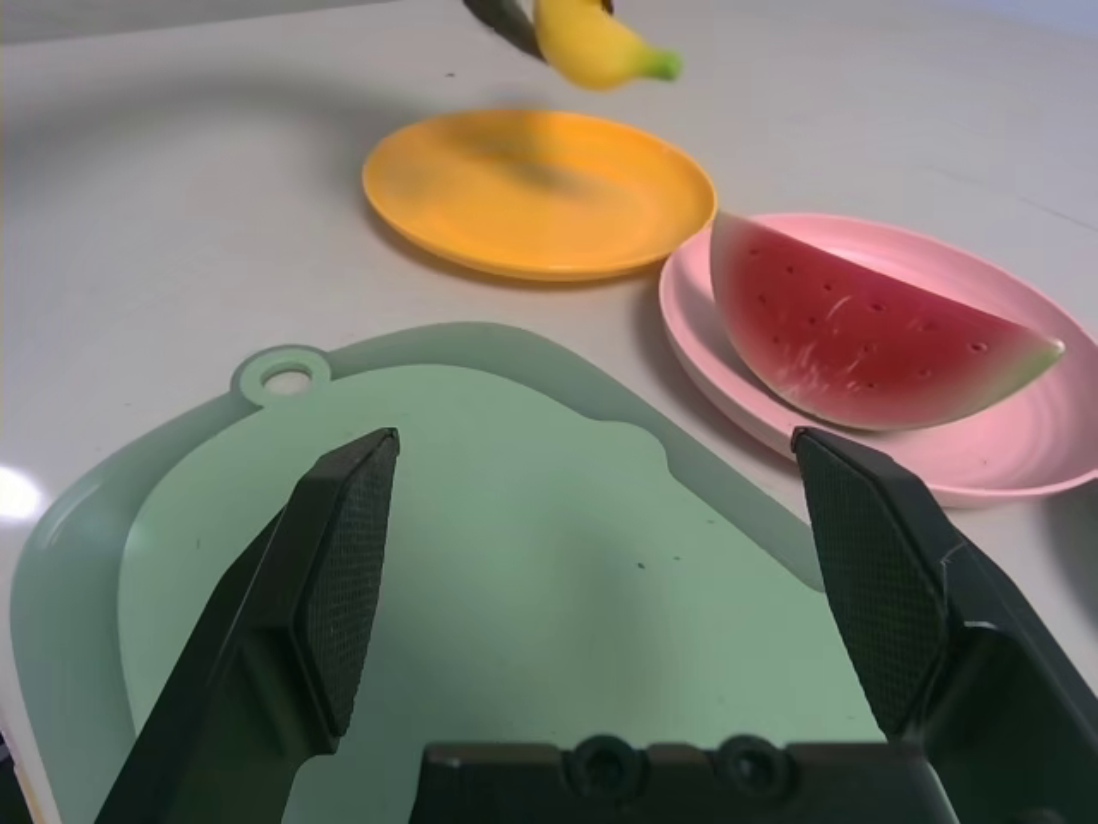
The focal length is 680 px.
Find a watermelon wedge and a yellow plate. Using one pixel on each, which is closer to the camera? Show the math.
Watermelon wedge: pixel (860, 347), depth ~ 24.5 cm
Yellow plate: pixel (532, 196), depth ~ 41.3 cm
Comparison: 24.5 < 41.3
Closer to the camera: watermelon wedge
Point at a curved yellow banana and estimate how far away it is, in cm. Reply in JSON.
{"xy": [585, 43], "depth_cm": 32.5}
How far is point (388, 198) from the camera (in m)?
0.378
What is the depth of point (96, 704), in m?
0.182
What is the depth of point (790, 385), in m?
0.272
